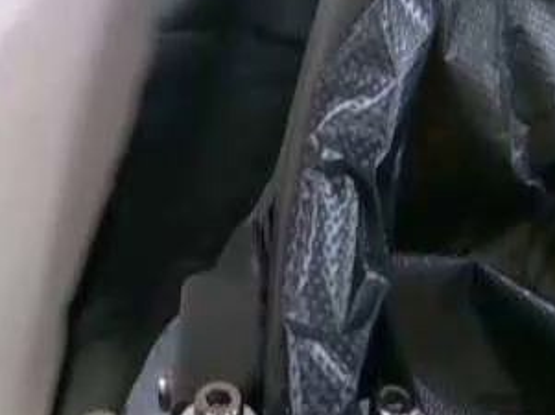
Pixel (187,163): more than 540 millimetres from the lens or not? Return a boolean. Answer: false
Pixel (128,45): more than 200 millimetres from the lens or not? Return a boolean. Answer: true
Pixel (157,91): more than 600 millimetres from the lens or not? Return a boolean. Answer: false
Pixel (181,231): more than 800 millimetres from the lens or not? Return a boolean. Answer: false
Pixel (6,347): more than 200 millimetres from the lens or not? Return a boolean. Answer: true
